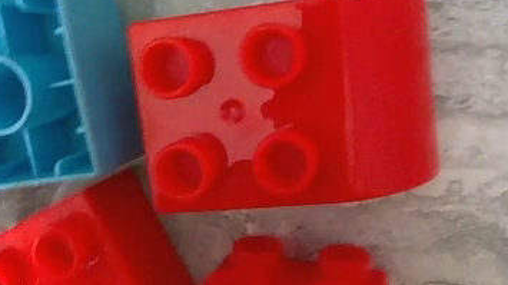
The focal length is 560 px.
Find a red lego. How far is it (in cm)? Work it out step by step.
Pixel: (296, 100)
Opposite edges: (141, 120), (432, 87)
Size in the image = √((432 - 141)² + (120 - 87)²) = 293 px
True size ≈ 4.7 cm
Distance from the camera = focal length · true size / size in the image = 560 · 4.7 / 293 = 9.0 cm
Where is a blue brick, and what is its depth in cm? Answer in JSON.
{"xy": [20, 72], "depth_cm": 9.0}
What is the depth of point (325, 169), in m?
0.09
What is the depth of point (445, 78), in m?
0.10
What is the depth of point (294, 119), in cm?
8.6
